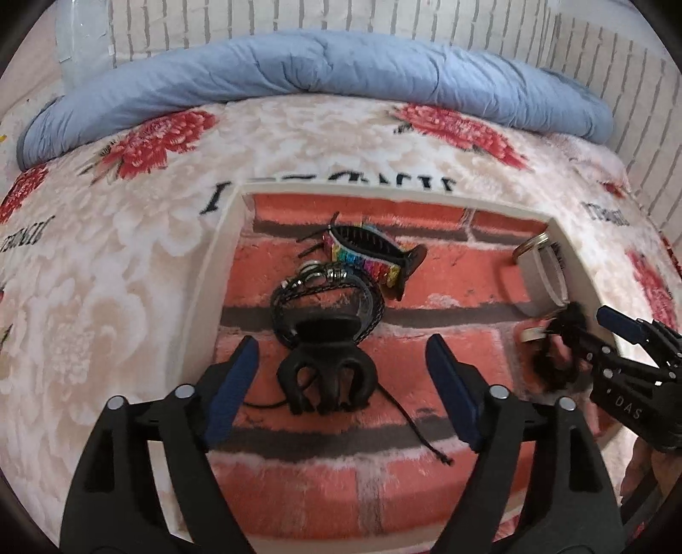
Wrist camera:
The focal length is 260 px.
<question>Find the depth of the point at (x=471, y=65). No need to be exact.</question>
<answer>The depth is 45 cm.</answer>
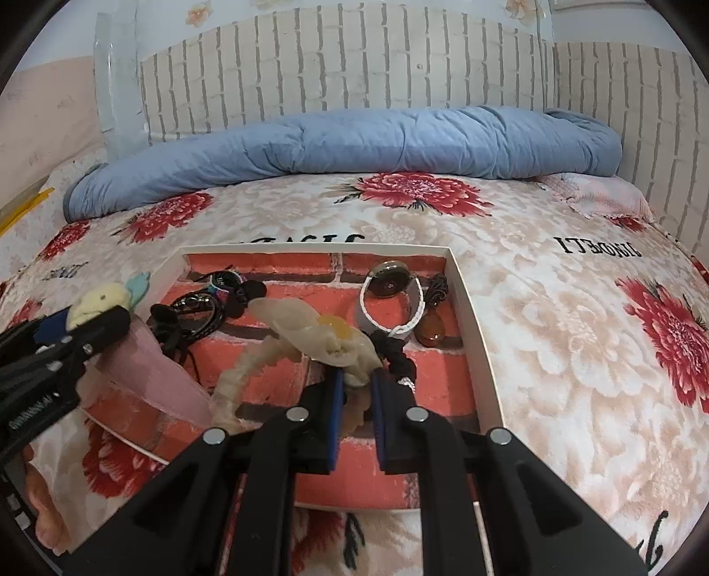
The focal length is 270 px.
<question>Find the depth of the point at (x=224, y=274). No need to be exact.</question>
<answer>The depth is 26 cm.</answer>
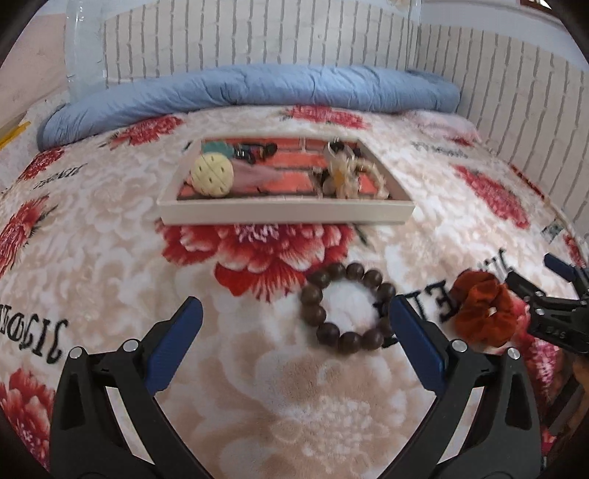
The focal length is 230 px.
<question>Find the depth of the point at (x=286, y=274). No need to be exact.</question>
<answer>The depth is 22 cm.</answer>
